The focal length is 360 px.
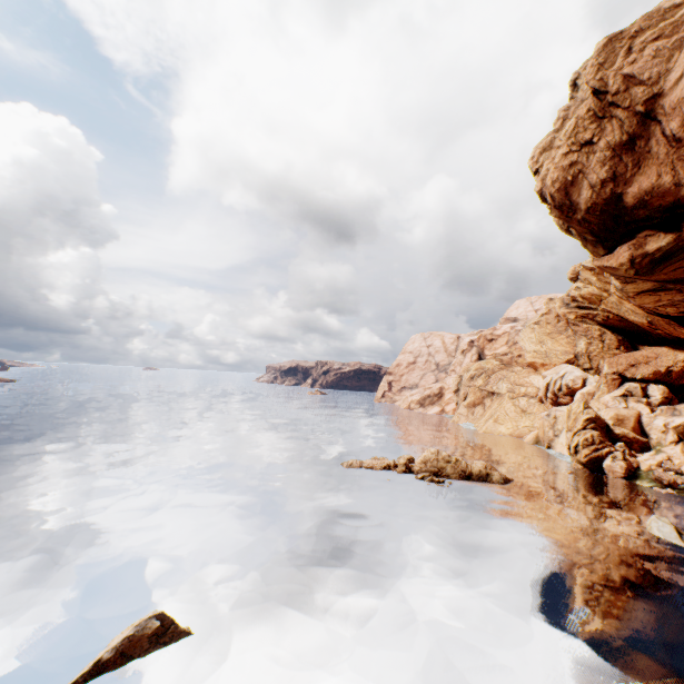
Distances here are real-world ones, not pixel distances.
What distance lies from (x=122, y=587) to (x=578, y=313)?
71681 mm

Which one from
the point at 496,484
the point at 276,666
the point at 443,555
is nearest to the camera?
the point at 276,666

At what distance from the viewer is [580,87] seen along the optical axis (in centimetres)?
3256

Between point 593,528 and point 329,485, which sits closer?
point 593,528

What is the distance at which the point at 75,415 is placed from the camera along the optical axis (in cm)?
6088

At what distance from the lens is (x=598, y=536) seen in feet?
81.1

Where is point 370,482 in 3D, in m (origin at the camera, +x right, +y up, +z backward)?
(2.72, -13.24, -33.82)

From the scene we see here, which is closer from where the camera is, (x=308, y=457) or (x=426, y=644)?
(x=426, y=644)

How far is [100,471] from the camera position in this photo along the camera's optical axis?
1270 inches

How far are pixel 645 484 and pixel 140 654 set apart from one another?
47.7 metres

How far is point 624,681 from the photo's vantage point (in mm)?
12784

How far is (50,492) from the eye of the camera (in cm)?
2673

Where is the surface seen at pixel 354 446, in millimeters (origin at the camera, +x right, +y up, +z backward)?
(1674, -14434, -49369)

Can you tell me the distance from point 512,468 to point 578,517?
14.4 meters

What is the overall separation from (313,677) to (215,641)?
13.1 feet

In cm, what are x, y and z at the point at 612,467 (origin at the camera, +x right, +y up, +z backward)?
(3055, -1421, -4051)

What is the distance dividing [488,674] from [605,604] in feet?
28.6

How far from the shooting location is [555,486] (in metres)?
36.1

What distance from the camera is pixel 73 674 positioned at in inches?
460

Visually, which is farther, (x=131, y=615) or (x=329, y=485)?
(x=329, y=485)

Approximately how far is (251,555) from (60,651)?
8615 mm

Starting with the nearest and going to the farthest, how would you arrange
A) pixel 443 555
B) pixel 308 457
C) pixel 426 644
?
pixel 426 644 → pixel 443 555 → pixel 308 457

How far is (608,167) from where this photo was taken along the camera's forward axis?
21.7m
